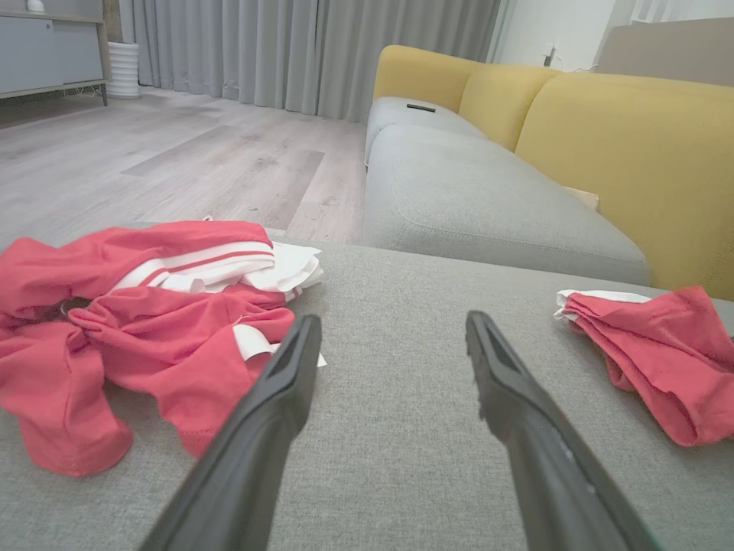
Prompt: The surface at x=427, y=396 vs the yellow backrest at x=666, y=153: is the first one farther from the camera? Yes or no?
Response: No

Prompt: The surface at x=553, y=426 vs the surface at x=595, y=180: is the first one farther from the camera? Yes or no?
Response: No

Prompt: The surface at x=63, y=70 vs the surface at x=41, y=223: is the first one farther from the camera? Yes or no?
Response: Yes

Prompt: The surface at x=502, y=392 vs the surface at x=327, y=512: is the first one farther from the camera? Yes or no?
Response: No

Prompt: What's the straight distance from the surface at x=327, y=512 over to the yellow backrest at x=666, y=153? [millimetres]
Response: My estimate is 984 mm.

